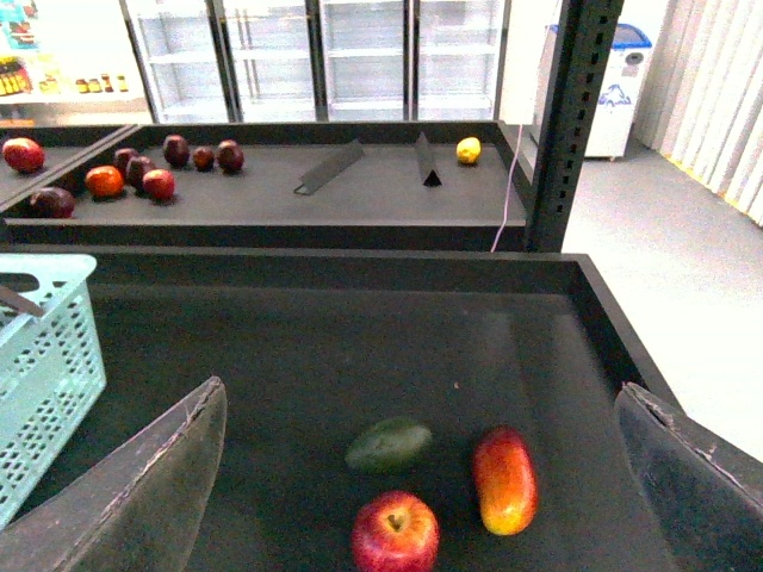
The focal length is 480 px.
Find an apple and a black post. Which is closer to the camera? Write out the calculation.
Apple: pixel (394, 532), depth ≈ 41.3 cm
Black post: pixel (572, 119), depth ≈ 68.2 cm
Comparison: 41.3 < 68.2
Closer to the camera: apple
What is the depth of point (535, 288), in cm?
81.9
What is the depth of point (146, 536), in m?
0.072
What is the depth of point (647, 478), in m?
0.089
